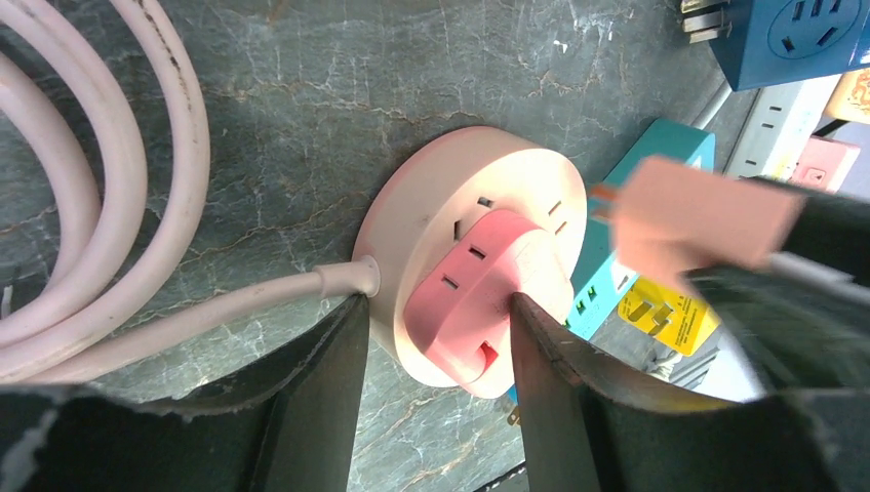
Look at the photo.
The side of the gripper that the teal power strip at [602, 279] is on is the right.
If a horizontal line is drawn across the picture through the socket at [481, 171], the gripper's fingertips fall below it.
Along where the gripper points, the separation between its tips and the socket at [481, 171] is 2.4 cm.
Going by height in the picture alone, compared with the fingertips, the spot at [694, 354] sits lower.
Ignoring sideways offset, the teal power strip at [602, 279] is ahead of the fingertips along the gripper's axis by 5.0 cm.
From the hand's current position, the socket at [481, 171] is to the right.
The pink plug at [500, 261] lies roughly 2.8 cm from the fingertips.
